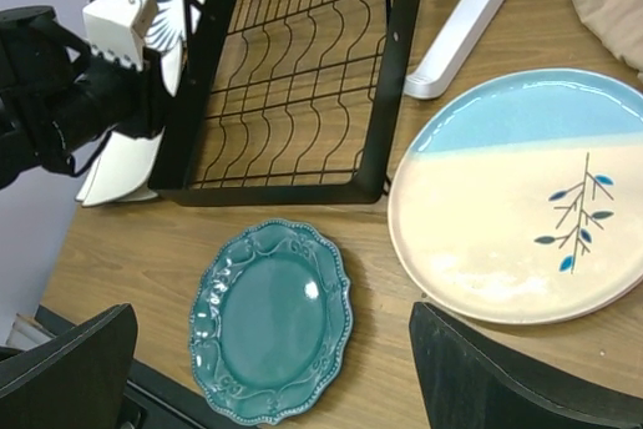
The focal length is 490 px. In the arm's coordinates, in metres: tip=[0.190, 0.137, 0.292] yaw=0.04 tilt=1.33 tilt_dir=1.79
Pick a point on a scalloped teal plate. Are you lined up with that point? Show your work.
Scalloped teal plate: at (269, 341)
Going straight down, the gripper lands at: (498, 392)
Offset right in the picture ~ -0.212 m
Offset up in the picture ~ 0.067 m
Picture right, in the arm's axes = (cos(yaw), sin(yaw)) = (cos(0.04), sin(0.04)) = (0.999, 0.040)
Picture up, in the arm's axes = (-sin(yaw), cos(yaw)) = (-0.040, 0.999)
Move = offset right * picture right + offset up * picture up = -0.212 * (0.999, 0.040) + 0.067 * (-0.040, 0.999) = (-0.214, 0.058) m
Goal = tip + move = (0.190, 0.137) + (-0.214, 0.058) = (-0.024, 0.195) m
Length of the move = sqrt((-0.214)**2 + 0.058**2) = 0.222 m
Lined up (within 0.02 m)? 0.222 >= 0.02, so no
